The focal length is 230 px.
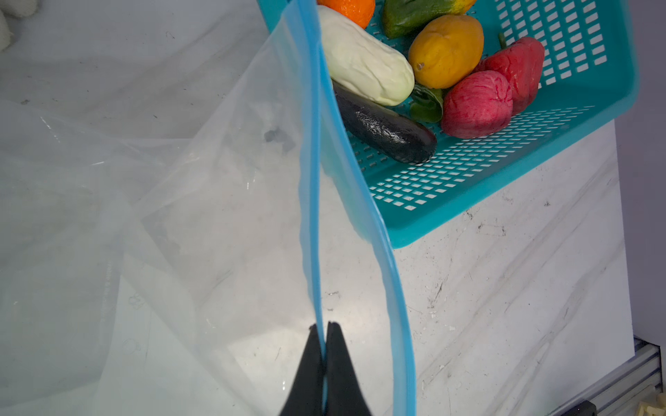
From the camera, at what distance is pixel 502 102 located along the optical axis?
0.246m

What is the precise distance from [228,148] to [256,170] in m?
0.032

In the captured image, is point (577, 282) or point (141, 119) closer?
point (141, 119)

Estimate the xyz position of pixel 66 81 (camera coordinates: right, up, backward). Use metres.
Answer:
(-0.210, 0.092, -0.187)

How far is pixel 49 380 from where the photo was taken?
0.615ft

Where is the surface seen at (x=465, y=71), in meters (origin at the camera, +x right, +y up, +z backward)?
(0.145, 0.131, -0.246)

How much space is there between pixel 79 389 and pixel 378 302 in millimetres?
278

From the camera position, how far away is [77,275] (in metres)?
0.192

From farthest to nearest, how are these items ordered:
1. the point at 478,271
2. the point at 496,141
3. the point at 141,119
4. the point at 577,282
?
the point at 577,282
the point at 478,271
the point at 496,141
the point at 141,119

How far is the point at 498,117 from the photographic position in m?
0.242

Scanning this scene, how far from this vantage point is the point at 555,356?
0.366 meters

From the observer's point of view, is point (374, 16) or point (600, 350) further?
point (600, 350)

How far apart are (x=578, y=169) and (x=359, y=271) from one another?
1.335ft

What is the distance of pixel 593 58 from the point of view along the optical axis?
0.837 feet

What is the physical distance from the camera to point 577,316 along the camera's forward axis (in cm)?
38.1

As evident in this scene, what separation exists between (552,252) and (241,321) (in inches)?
17.83

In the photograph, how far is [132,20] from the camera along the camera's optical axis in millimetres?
200

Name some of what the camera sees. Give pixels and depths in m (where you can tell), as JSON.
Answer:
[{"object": "pink lobed fruit", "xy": [476, 104], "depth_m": 0.242}, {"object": "zipper", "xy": [313, 181]}, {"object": "ribbed white squash", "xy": [363, 68], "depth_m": 0.212}]
